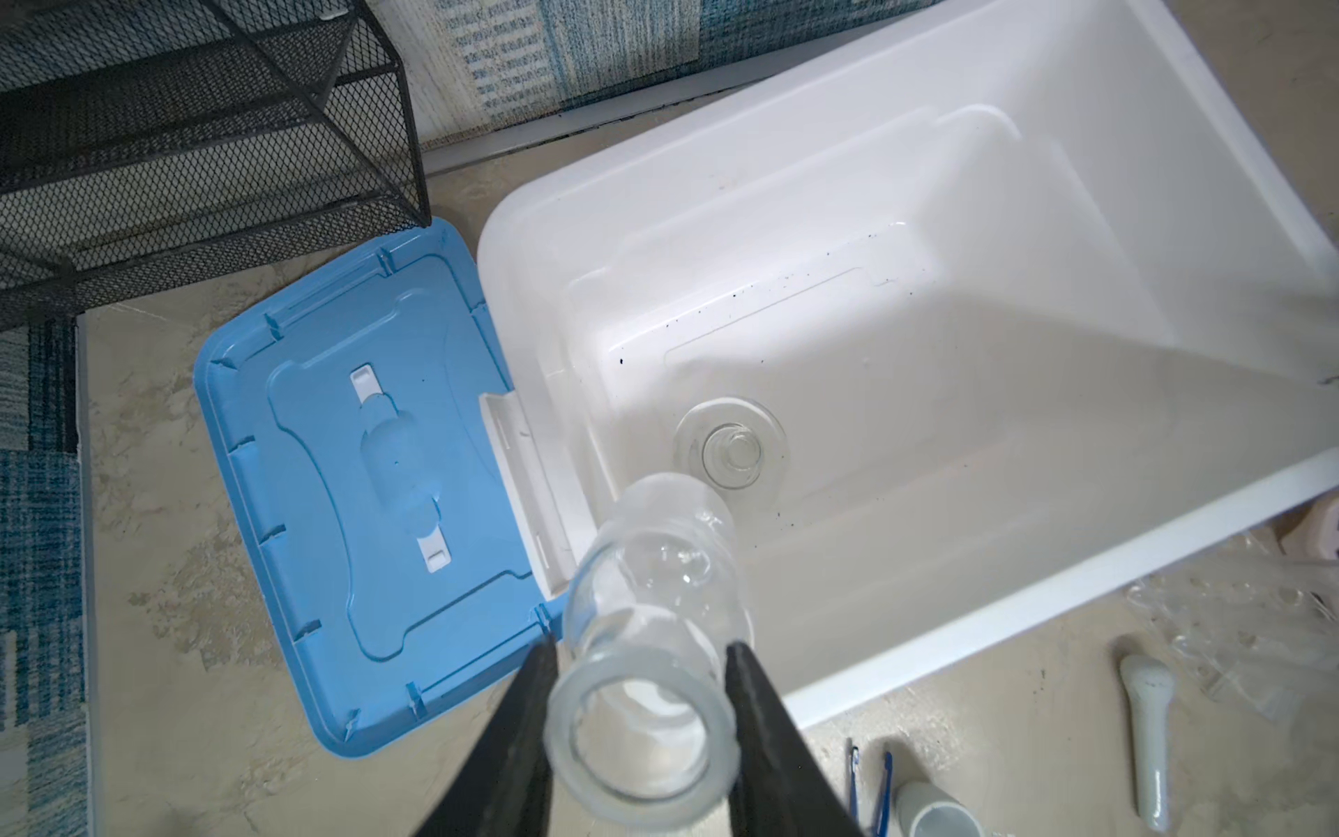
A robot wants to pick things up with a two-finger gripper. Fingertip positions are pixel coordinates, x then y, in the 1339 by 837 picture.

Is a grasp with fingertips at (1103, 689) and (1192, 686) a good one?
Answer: Yes

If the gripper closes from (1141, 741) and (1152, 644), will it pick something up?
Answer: No

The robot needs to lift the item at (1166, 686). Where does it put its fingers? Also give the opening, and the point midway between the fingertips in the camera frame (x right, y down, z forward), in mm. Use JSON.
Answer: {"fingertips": [[1099, 686], [1195, 696]], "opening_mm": 58, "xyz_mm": [332, 177, 308]}

